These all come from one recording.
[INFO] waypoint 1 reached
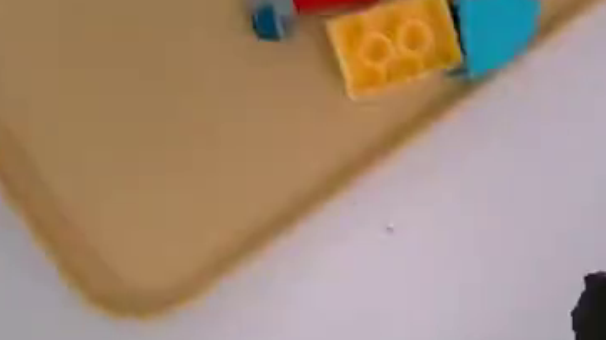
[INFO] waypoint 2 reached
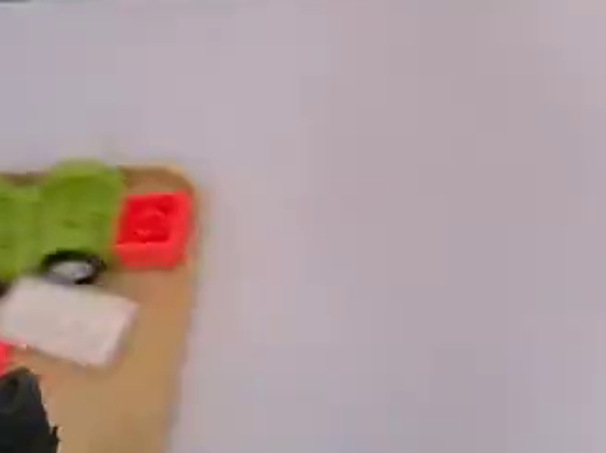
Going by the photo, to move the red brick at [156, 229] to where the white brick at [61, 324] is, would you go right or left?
left
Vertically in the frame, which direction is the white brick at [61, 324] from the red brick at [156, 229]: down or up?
down
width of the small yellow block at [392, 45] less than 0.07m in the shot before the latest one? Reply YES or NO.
YES
